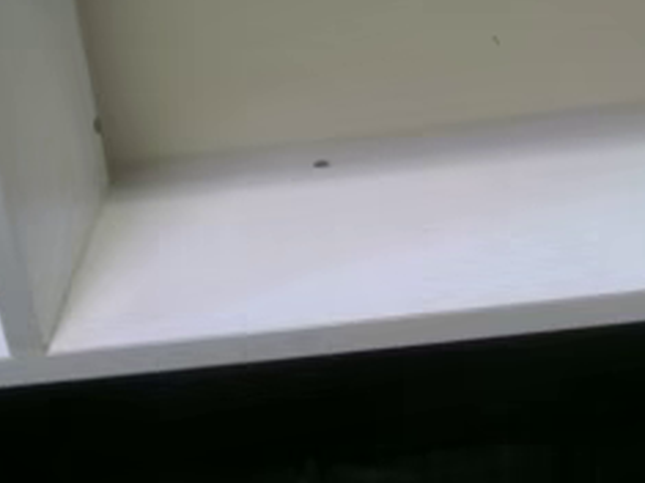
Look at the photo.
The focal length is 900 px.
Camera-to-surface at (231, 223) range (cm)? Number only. 40.6
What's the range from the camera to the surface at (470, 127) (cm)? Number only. 48.9
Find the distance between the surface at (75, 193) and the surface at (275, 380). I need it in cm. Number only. 13.1
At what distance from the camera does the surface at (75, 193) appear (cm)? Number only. 39.0
